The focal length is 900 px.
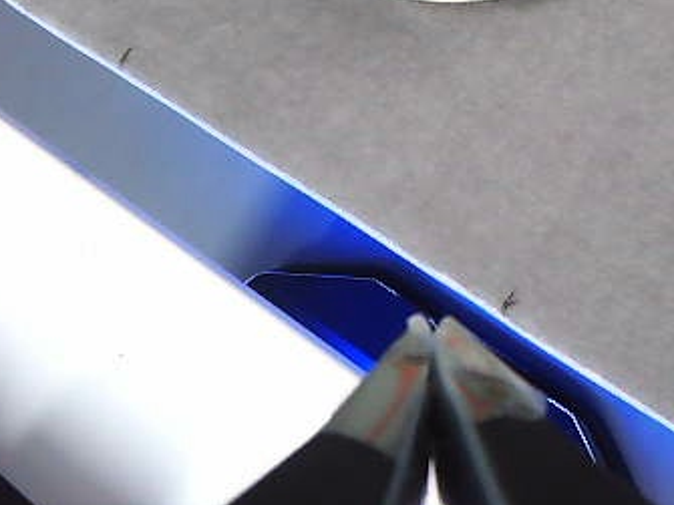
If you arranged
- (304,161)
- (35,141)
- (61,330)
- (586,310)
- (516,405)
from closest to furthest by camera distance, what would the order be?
(516,405)
(586,310)
(304,161)
(61,330)
(35,141)

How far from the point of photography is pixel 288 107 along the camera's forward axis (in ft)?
1.348

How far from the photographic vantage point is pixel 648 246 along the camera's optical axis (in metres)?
0.353

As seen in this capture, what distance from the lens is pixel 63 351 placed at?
437 millimetres

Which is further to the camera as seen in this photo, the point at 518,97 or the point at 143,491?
the point at 143,491

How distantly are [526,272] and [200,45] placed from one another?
0.614 ft

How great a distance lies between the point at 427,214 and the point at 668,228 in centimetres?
10.0

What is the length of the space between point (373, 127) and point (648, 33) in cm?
12.5

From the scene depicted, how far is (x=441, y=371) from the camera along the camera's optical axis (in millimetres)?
115

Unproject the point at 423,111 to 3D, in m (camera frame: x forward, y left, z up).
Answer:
(0.390, -0.037, 0.061)

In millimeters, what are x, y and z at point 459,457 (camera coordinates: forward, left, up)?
(102, -14, -23)

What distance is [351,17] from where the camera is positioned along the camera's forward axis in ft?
1.336

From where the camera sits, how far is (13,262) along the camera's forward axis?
1.492 ft

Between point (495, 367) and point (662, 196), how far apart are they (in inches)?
10.46

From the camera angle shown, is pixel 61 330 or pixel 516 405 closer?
pixel 516 405

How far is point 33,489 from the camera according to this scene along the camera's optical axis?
43.1cm

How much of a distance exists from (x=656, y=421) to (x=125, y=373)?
0.232m

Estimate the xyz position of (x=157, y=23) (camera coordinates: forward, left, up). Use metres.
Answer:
(0.437, 0.085, 0.110)

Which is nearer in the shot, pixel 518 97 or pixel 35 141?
pixel 518 97

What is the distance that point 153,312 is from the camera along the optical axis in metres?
0.432

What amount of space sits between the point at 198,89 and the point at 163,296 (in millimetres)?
97

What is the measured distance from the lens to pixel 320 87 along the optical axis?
0.407 meters

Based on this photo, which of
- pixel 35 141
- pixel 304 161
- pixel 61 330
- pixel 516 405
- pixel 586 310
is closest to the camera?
pixel 516 405
